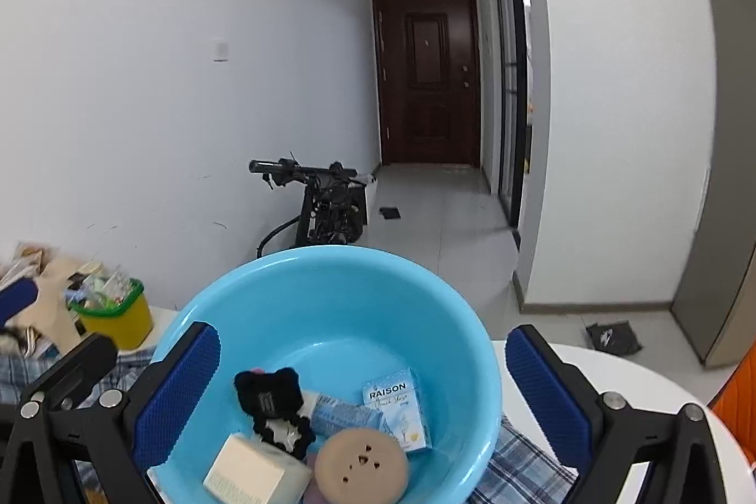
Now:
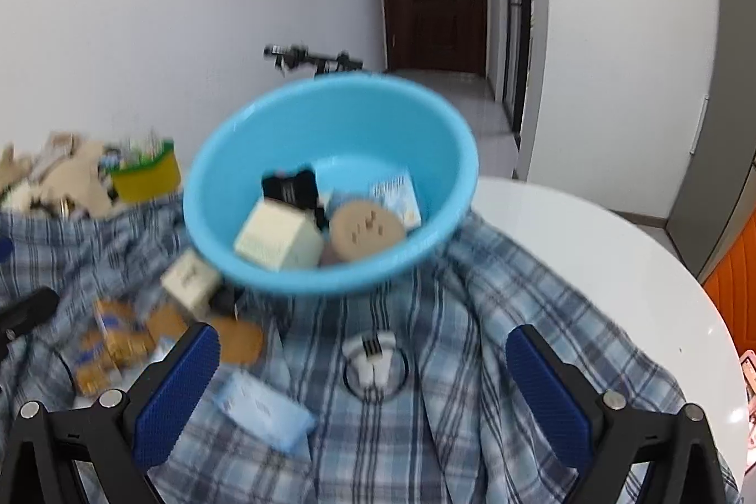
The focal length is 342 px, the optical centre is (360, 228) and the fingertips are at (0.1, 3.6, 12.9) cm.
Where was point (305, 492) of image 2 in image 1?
out of view
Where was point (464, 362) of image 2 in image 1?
out of view
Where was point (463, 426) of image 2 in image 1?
out of view
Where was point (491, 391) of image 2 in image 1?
out of view
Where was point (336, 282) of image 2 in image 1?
out of view
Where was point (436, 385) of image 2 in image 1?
out of view
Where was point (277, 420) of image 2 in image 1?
out of view
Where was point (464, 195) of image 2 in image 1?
[479, 449]
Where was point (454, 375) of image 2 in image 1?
out of view
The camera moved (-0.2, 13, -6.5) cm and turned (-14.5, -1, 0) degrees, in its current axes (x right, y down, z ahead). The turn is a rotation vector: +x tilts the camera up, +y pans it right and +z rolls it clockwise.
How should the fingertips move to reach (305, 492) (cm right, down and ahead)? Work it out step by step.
Match in image 1: out of view, so can't triangulate
Depth by eye ≈ 19.2 cm
Right of the camera ≈ -4.0 cm
Down from the camera ≈ 19.4 cm
From the fingertips = (right, down, depth) - fingertips = (-4.0, 19.4, 19.2) - (0.1, 3.6, 12.9) = (-4.1, 15.8, 6.3) cm
Would closing now pinch that exact spot? no
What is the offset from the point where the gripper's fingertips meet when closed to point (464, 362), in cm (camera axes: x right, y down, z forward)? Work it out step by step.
Match in image 1: out of view, so can't triangulate
Depth by eye ≈ 27.1 cm
Right of the camera ≈ 9.0 cm
Down from the camera ≈ 11.7 cm
From the fingertips = (right, down, depth) - fingertips = (9.0, 11.7, 27.1) - (0.1, 3.6, 12.9) = (8.9, 8.1, 14.2) cm
Would closing now pinch that exact spot? no
